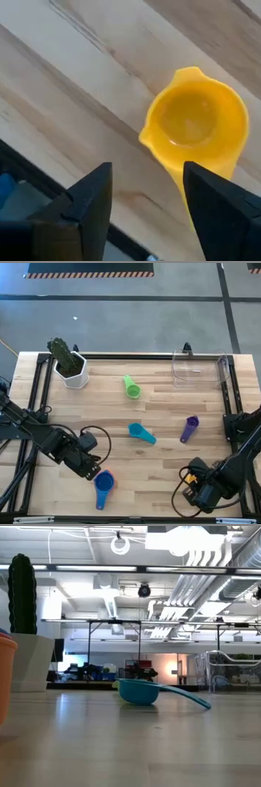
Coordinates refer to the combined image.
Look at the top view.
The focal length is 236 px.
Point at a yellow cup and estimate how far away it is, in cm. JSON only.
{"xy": [200, 121], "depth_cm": 20.2}
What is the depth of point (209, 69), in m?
0.192
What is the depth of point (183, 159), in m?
0.201
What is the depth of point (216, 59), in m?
0.190
